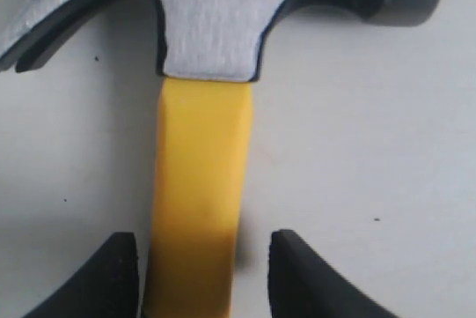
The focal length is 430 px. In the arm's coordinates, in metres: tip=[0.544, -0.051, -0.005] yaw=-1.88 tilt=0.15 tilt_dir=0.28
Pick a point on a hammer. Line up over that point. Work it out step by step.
Hammer: pixel (198, 211)
Spot straight below the gripper: (205, 264)
Offset right in the picture ≈ -0.002 m
Offset up in the picture ≈ 0.018 m
Picture right, in the arm's axes = (cos(yaw), sin(yaw)) = (cos(-1.88), sin(-1.88)) = (-0.304, -0.953)
Picture up, in the arm's axes = (-sin(yaw), cos(yaw)) = (0.953, -0.304)
Move = offset right · picture right + offset up · picture up = -0.002 · (-0.304, -0.953) + 0.018 · (0.953, -0.304) = (0.018, -0.004) m
Target = tip + move = (0.544, -0.051) + (0.018, -0.004) = (0.562, -0.055) m
Length of the move = √(0.018² + (-0.004)²) = 0.018 m
Lined up before moving (within 0.02 m)? 0.018 < 0.02, so yes
